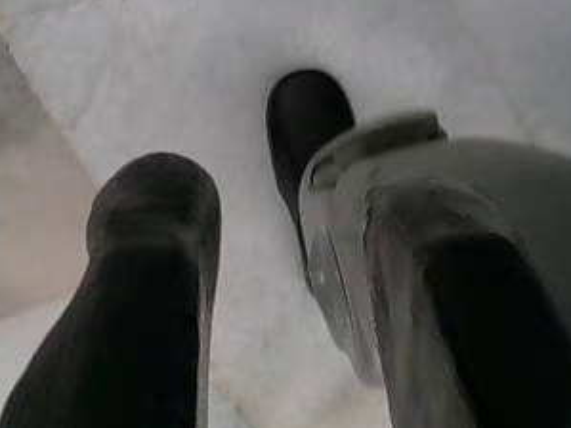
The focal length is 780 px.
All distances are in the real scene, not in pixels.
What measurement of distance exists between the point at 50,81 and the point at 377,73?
10.08 inches

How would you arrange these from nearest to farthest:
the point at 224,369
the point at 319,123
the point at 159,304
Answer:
the point at 159,304 < the point at 319,123 < the point at 224,369

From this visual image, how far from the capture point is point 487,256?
0.075 metres

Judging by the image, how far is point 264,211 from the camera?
62.8 centimetres

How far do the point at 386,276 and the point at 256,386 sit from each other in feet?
1.910

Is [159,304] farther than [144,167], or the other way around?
[144,167]

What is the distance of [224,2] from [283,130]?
0.109m

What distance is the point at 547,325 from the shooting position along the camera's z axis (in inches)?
2.68

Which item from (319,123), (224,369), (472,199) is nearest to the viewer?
(472,199)

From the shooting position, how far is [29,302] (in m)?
0.639

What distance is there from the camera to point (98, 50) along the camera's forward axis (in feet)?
1.954

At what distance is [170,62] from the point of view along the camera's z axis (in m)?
0.600

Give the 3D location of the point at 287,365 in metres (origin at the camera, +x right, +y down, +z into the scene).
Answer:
(0.000, 0.124, 0.651)

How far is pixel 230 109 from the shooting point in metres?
0.610

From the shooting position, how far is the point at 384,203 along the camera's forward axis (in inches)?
3.73

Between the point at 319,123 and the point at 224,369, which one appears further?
the point at 224,369

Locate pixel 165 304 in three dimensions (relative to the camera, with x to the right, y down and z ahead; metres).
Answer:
(-0.010, 0.008, 0.067)

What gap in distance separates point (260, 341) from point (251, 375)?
3.1 cm

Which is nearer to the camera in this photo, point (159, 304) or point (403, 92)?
point (159, 304)

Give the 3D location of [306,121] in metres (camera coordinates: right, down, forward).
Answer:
(0.015, -0.069, 0.584)

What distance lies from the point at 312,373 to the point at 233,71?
0.253 metres

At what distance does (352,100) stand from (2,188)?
0.946ft

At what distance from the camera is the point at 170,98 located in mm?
606
